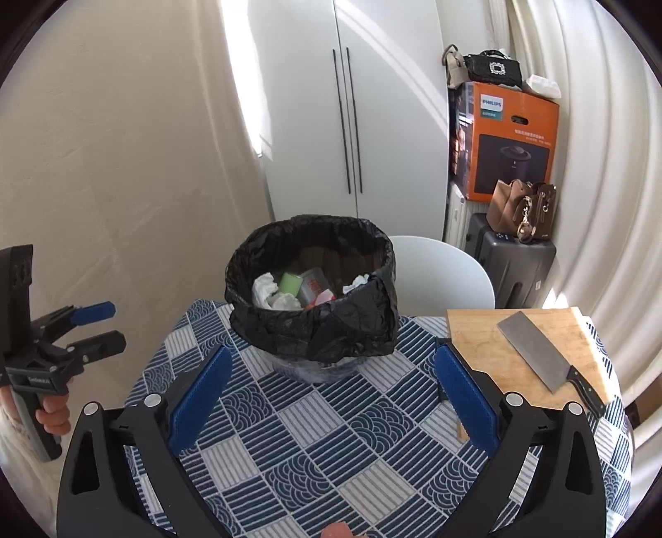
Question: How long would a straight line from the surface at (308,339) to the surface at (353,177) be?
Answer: Estimated: 116.9 cm.

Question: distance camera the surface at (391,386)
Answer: I'd estimate 36.4 cm.

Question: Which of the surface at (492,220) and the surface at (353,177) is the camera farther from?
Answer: The surface at (353,177) is farther.

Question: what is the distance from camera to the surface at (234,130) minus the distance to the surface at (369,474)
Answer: It's 74.2 cm farther away.

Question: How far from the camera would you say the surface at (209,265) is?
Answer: Estimated at 93.7 cm.

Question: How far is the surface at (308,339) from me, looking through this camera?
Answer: Around 26.6 cm.

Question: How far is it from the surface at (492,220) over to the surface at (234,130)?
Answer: Straight line: 120.8 cm.

